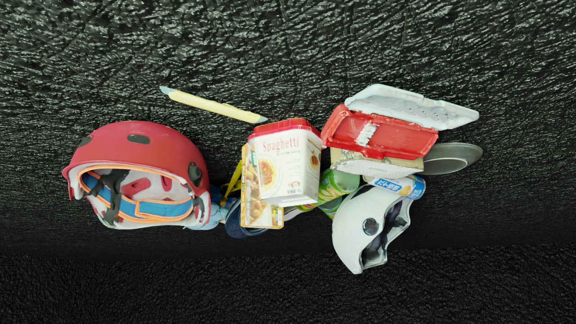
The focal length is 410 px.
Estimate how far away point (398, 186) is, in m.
0.865
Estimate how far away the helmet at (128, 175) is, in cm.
66.2
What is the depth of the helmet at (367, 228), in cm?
103.6
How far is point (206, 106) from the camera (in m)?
0.588
